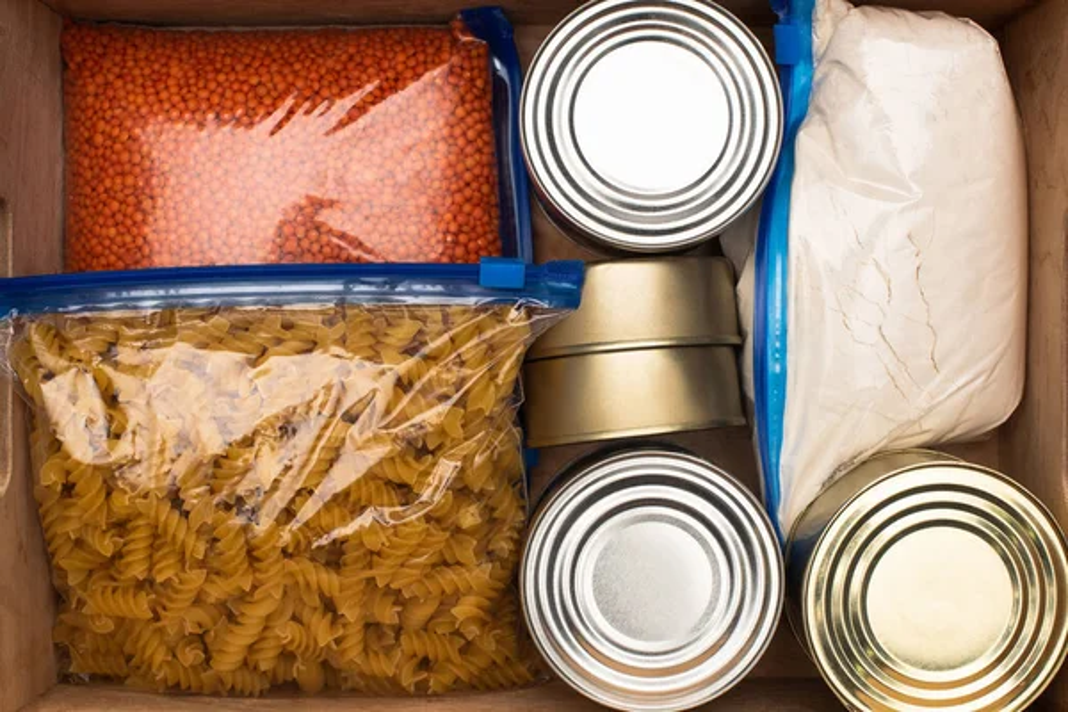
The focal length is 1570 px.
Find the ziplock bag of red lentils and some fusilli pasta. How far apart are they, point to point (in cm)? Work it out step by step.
Ziplock bag of red lentils: pixel (294, 146), depth ≈ 47.8 cm
Fusilli pasta: pixel (283, 493), depth ≈ 44.9 cm
Difference in the image plane ≈ 10.3 cm
Depth difference = 47.8 − 44.9 = 2.9 cm
Distance = √(difference in the image plane² + depth difference²) = √(10.3² + 2.9²) = 10.7 cm
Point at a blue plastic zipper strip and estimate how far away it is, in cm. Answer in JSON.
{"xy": [508, 123], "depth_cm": 51.0}
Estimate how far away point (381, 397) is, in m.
0.45
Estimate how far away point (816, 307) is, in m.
0.47
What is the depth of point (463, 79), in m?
0.49
